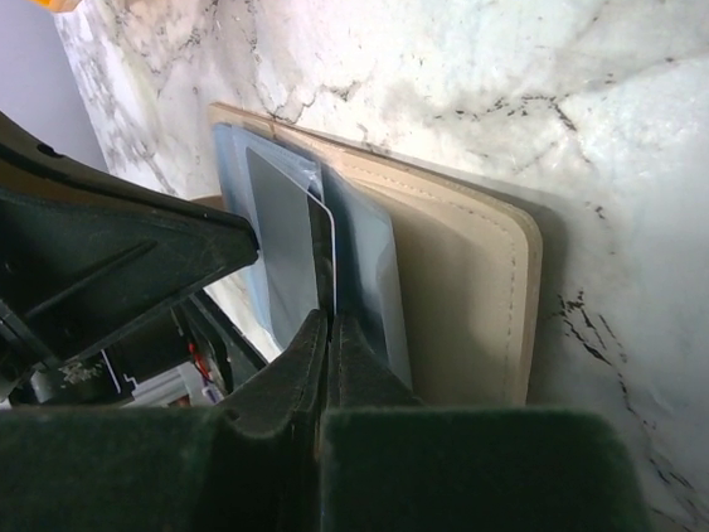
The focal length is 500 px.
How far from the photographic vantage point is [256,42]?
14.6 centimetres

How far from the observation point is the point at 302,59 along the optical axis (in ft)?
0.421

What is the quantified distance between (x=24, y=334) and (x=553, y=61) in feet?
0.595

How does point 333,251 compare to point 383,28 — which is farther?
point 333,251

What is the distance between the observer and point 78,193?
0.541 ft

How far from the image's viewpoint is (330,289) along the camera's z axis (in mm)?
143

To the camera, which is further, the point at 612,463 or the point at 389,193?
the point at 389,193

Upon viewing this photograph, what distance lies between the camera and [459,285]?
10.1 centimetres

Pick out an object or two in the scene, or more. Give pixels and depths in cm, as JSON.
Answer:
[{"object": "grey card", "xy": [282, 235], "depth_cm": 16.5}]

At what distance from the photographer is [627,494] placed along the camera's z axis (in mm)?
30

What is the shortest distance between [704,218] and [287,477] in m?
0.059

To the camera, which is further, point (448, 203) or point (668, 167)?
point (448, 203)

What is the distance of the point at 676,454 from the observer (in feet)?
0.258

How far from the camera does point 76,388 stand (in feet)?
1.255

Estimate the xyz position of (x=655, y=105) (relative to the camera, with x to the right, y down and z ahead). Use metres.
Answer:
(0.038, -0.020, 0.062)

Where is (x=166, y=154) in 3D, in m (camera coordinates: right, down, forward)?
(-0.116, -0.069, 0.303)

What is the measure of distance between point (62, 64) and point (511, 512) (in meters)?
0.699

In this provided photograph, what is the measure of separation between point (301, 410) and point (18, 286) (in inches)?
5.52
